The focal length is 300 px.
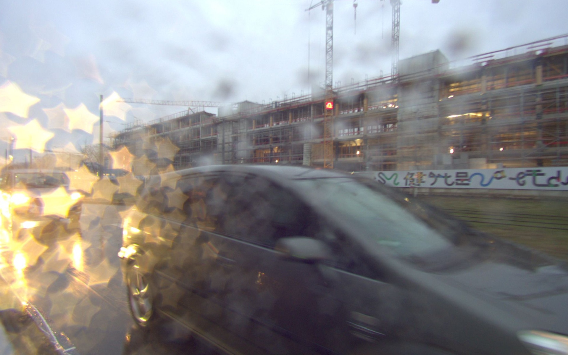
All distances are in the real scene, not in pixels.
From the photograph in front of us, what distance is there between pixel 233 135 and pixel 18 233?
210 ft

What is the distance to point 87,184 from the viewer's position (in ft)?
109

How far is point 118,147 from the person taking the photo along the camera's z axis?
85.7 ft

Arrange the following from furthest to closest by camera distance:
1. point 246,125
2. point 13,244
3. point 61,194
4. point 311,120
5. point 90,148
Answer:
point 246,125 → point 311,120 → point 90,148 → point 61,194 → point 13,244

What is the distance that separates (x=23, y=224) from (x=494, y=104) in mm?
51350

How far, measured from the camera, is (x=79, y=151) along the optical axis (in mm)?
32858

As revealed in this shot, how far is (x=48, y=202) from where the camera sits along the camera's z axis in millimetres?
9044

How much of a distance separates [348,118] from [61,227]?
4725 cm

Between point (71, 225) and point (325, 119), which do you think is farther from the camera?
point (325, 119)

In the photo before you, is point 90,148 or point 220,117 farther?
point 220,117

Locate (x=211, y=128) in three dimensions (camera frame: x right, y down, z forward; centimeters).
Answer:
(-1776, -1217, 7746)

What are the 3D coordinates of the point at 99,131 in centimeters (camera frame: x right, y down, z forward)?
(-1813, -437, 2975)

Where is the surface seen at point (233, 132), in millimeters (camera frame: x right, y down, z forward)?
(-11160, -10515, 71862)

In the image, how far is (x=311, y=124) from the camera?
55.8m

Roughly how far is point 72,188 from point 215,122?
66358 mm

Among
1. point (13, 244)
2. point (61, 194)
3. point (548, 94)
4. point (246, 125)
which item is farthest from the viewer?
point (246, 125)

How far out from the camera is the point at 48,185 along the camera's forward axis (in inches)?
354

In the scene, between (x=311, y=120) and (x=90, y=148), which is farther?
(x=311, y=120)

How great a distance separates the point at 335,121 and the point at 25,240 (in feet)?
158

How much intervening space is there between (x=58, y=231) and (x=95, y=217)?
158 centimetres

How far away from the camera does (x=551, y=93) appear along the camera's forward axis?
119 feet

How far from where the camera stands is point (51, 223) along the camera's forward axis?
9.11 meters

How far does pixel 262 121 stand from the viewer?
72005 millimetres
